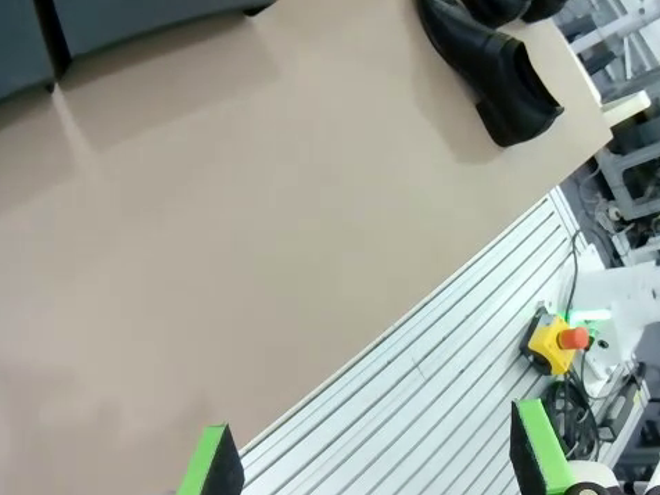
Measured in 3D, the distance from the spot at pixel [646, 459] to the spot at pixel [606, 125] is 1.795 m.
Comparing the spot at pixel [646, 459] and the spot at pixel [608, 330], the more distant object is the spot at pixel [646, 459].
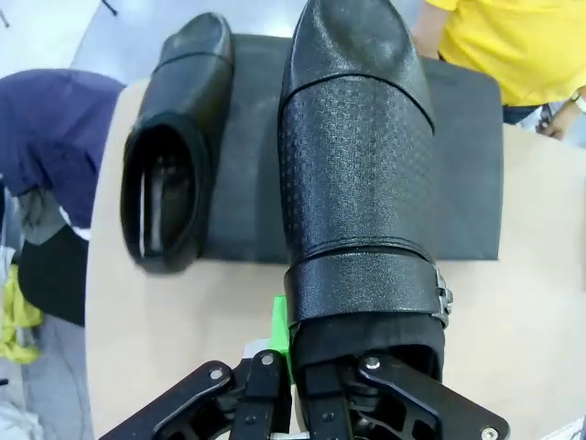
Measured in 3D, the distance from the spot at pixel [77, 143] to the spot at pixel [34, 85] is 0.195 m.
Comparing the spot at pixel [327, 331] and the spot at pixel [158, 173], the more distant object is the spot at pixel [158, 173].
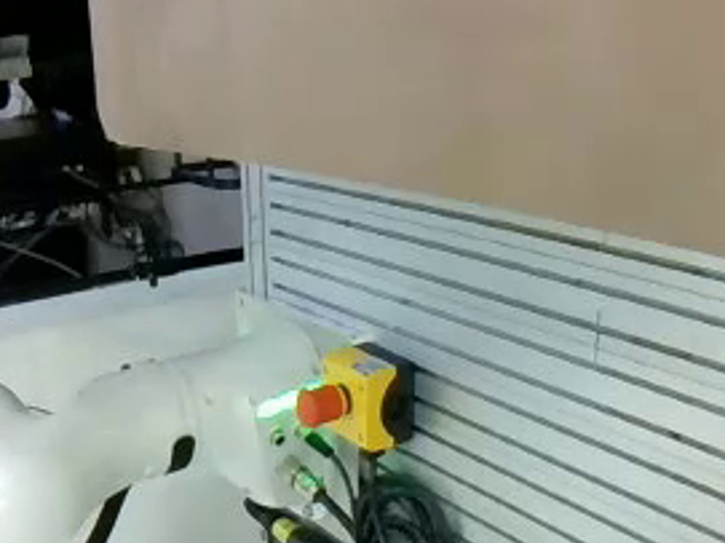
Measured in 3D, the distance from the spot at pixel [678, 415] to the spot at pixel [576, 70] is 0.275 m.
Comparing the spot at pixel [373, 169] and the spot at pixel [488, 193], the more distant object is the spot at pixel [373, 169].
